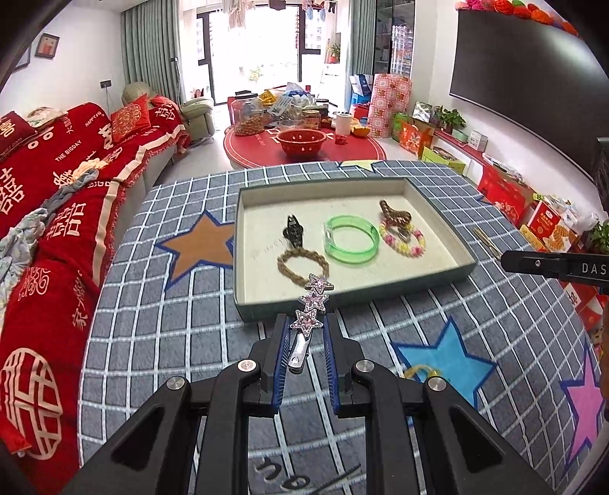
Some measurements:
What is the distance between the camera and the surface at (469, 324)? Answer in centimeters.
approximately 21.8 cm
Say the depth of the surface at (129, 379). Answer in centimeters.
approximately 17.0 cm
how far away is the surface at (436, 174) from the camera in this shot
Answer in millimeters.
approximately 479 mm
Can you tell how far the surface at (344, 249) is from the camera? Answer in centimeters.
approximately 29.2 cm
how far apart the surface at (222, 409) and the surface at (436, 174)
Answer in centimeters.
approximately 59.8 cm
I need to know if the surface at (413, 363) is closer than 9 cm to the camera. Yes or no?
no
